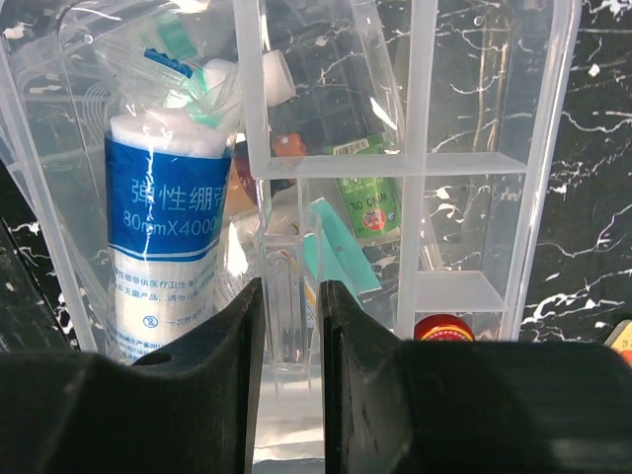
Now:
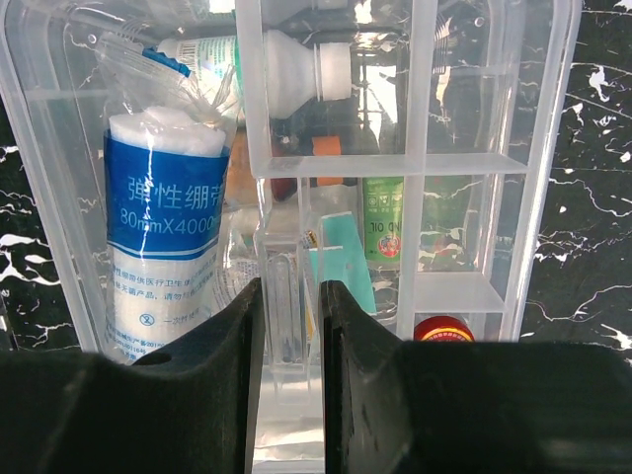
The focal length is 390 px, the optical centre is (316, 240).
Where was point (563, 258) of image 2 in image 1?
[563, 189]
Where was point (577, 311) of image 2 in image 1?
[598, 240]
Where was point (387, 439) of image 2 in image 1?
on the gripper
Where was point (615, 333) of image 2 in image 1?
out of view
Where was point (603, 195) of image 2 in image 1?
[584, 114]
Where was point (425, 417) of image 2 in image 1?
on the gripper
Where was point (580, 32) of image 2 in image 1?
out of view
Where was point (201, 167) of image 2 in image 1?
moved
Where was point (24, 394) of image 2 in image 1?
on the gripper
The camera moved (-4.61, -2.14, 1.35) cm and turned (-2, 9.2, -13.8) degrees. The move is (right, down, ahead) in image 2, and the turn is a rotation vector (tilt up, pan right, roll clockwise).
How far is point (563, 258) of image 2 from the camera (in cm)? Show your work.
In image 1: (563, 189)
Lens distortion: small
With the camera's turn undone = (563, 189) rotated by (2, -9.2, 13.8) degrees = (490, 229)
Parallax in x = 490 - 563 = -73 px
Pixels from centre = 490 - 316 = 174 px
Depth = (focal length · move right - pixels from centre · move ahead) / parallax = (390 · (-4.61) - 174 · 1.35) / (-73) = (-1797.9 - 234.9) / (-73) = -2032.8 / (-73) = 27.8 cm
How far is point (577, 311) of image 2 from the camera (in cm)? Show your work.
In image 1: (598, 240)
Lens distortion: small
With the camera's turn undone = (598, 240) rotated by (2, -9.2, 13.8) degrees = (506, 281)
Parallax in x = 506 - 577 = -71 px
Pixels from centre = 506 - 316 = 190 px
Depth = (focal length · move right - pixels from centre · move ahead) / parallax = (390 · (-4.61) - 190 · 1.35) / (-71) = (-1797.9 - 256.5) / (-71) = -2054.4 / (-71) = 28.9 cm
